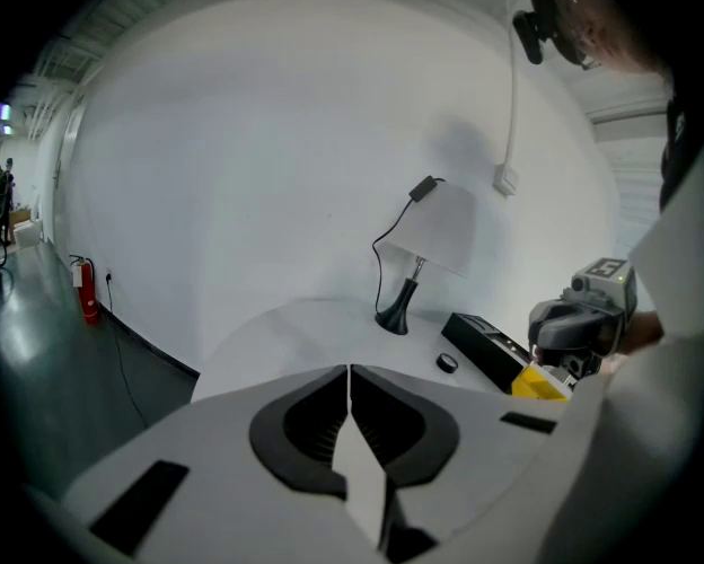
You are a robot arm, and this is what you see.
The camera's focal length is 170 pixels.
Seen from the camera, the surface at (319, 173) lies at a depth of 43 centimeters.
Seen from the camera, the surface at (256, 209) lies at a depth of 45 centimeters.
Seen from the camera, the surface at (425, 318) lies at a depth of 60 centimeters.
Seen from the camera, the surface at (310, 125) lies at a depth of 38 centimeters.
Seen from the camera, the surface at (336, 124) lies at a depth of 39 centimeters.
Seen from the camera, the surface at (270, 200) lies at a depth of 45 centimeters.
The surface at (447, 325) is at a depth of 50 centimeters.
The distance from the surface at (336, 124) to the surface at (447, 325) is 69 centimeters.
